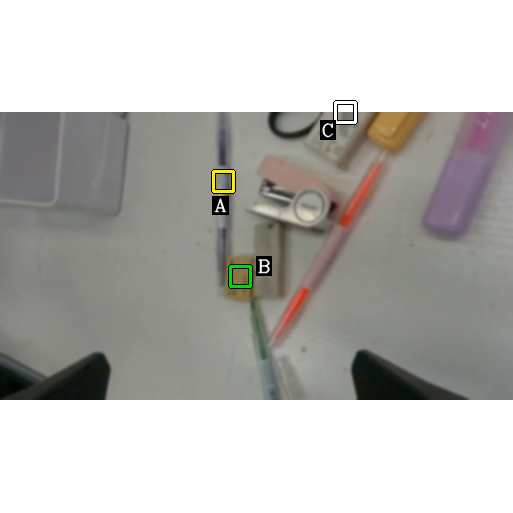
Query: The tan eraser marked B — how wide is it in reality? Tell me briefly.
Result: Something like 21 mm.
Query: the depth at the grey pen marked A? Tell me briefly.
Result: About 326 mm.
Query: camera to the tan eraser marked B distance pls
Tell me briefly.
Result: Estimated at 314 mm.
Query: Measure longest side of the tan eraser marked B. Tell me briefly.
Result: Roughly 33 mm at its longest.
